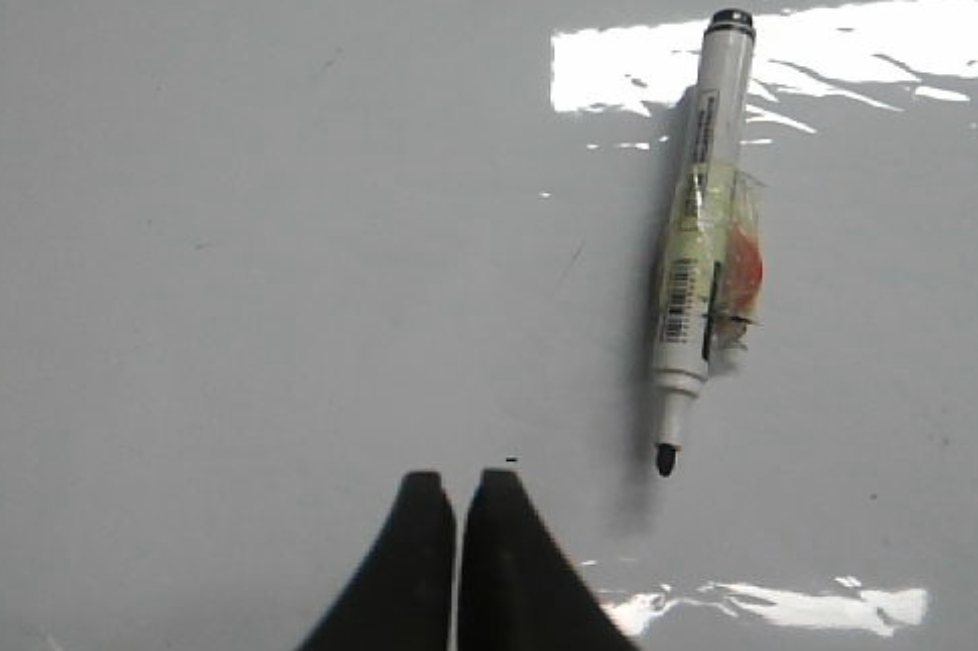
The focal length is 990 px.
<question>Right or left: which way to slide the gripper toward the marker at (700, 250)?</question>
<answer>Looks like right.</answer>
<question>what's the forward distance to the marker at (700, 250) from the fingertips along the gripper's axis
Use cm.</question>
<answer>15.5 cm ahead.</answer>
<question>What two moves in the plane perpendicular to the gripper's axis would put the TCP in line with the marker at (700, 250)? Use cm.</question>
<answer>Move 6.8 cm right and 2.0 cm down.</answer>
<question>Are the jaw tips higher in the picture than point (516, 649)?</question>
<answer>Yes.</answer>
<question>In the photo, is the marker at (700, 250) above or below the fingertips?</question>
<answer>In the photo, the marker at (700, 250) is above the fingertips.</answer>
